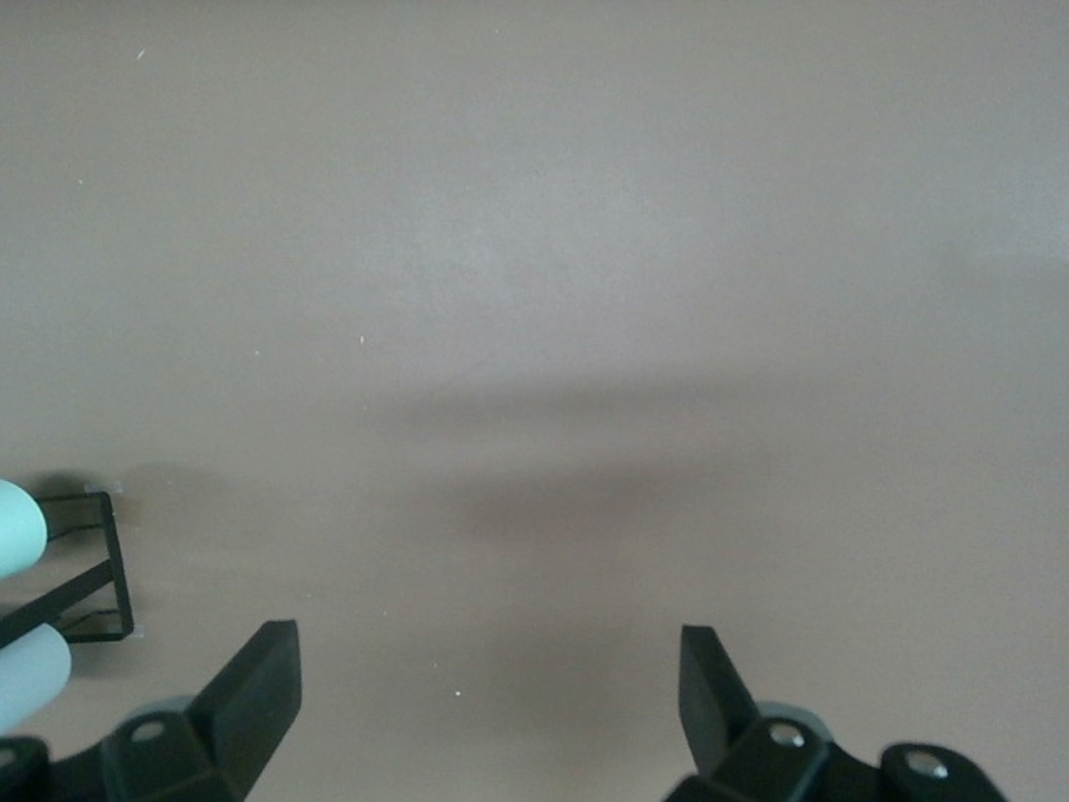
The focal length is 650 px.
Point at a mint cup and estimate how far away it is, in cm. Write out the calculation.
Location: (14, 522)
Edge pixels: (24, 490), (24, 570)
Size in the image = 570 − 490 = 80 px
True size ≈ 5.8 cm
Depth = focal length × true size / size in the image = 650 × 5.8 / 80 = 47.1 cm
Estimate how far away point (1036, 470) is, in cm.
55.7
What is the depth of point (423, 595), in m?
0.569
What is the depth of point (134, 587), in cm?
56.5
